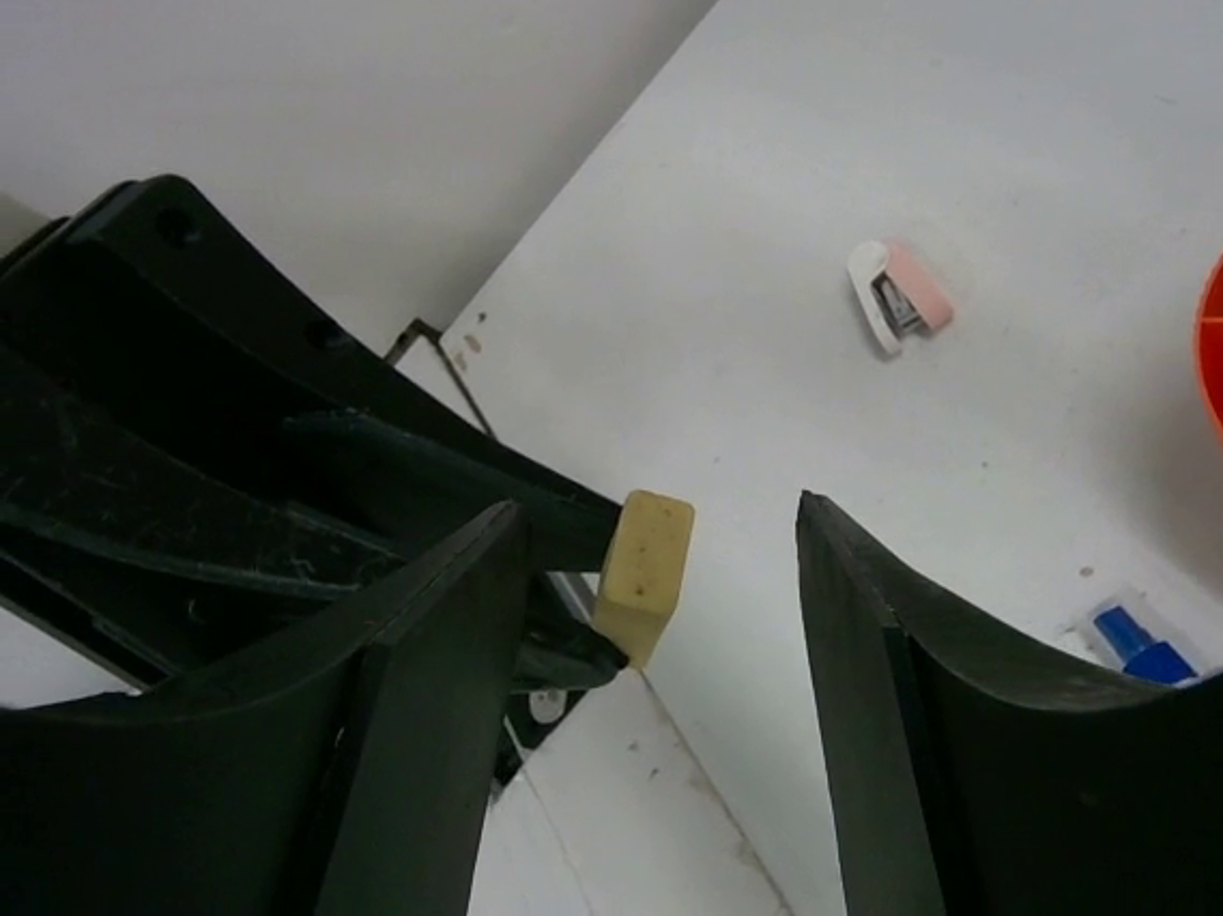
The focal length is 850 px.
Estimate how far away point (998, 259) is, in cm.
45.8
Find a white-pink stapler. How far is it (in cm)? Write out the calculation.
Pixel: (899, 293)
Edges: (869, 242), (920, 332)
Size in the image = sqrt((920 - 869)^2 + (332 - 242)^2) = 103 px
Actual size ≈ 5.9 cm
Distance = focal length * actual size / size in the image = 850 * 5.9 / 103 = 48.7 cm
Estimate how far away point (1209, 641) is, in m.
0.335
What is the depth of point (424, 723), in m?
0.090
